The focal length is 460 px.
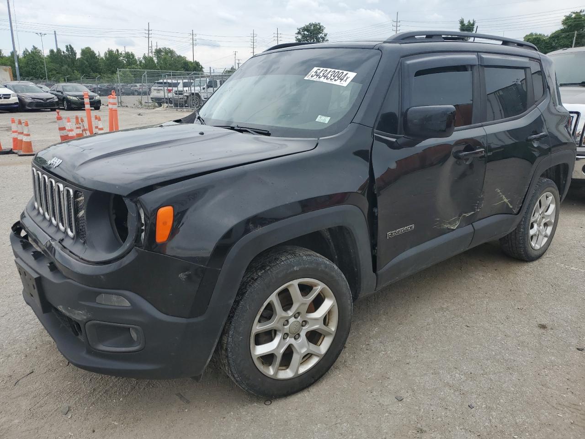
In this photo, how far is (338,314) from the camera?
2.56 m

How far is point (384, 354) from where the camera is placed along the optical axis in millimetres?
2877

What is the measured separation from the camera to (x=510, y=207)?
3727mm

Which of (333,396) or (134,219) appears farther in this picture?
(333,396)

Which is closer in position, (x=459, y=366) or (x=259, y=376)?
(x=259, y=376)

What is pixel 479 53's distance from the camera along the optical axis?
11.2ft

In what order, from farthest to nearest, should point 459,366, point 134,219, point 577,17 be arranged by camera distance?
point 577,17 > point 459,366 > point 134,219

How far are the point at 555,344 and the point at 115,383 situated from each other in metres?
2.74

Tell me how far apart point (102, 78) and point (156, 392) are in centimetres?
4694

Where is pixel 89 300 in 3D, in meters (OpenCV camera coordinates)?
(-0.88, 0.35, 2.02)

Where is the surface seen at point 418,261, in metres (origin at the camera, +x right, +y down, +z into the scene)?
(0.82, 0.27, 3.01)

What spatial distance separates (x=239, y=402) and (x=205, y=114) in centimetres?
211

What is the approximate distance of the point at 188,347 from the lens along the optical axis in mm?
2100

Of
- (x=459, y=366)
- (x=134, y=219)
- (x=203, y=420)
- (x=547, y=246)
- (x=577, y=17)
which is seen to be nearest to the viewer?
(x=134, y=219)

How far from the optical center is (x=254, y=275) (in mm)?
2225

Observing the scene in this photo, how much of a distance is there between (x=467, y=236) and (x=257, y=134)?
169 centimetres

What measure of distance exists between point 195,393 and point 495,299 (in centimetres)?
240

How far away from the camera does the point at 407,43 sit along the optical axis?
3.04m

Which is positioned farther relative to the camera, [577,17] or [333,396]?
[577,17]

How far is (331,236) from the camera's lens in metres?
2.64

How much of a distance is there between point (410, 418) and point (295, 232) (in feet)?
3.63

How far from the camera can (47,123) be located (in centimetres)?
1773

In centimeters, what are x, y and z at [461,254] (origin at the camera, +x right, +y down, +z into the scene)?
(166, 35, 455)
